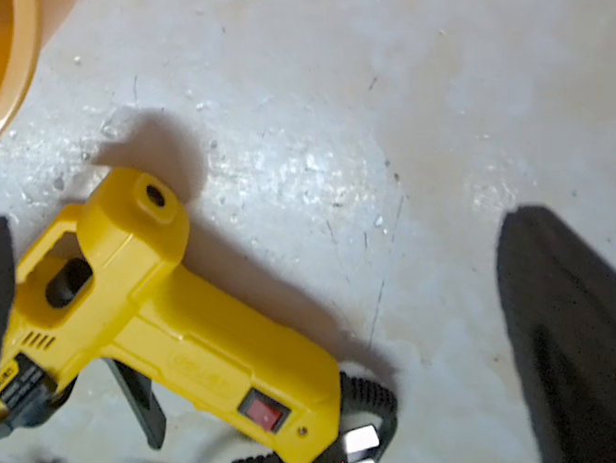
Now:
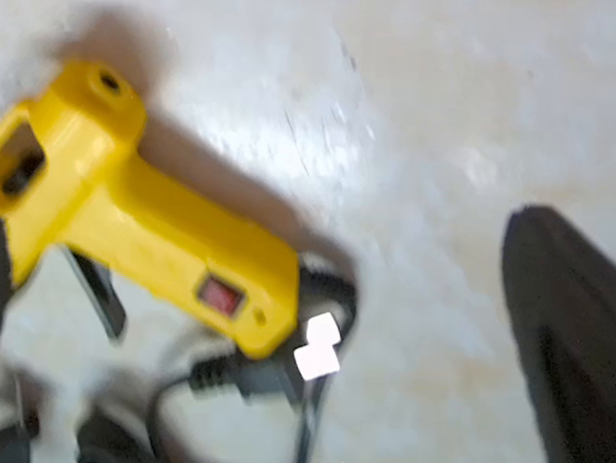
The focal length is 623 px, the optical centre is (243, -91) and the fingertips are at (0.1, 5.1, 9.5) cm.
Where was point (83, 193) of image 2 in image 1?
[129, 309]
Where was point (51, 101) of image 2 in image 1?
[97, 216]
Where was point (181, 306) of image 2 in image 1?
[223, 418]
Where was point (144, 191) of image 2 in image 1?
[188, 304]
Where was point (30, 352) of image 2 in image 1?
[65, 447]
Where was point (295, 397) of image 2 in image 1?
out of view
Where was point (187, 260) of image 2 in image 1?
[231, 375]
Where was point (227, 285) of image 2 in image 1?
[271, 400]
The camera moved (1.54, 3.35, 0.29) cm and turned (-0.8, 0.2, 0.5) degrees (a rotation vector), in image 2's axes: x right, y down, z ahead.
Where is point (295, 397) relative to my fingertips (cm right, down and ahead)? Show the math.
Match in image 1: out of view, so can't triangulate
Depth ≈ 22.2 cm
Right of the camera ≈ 1.8 cm
Down from the camera ≈ 16.3 cm
Offset = (right, down, depth) - fingertips = (1.8, 16.3, 22.2) - (0.1, 5.1, 9.5) = (1.7, 11.2, 12.7) cm
Between the fingers? no
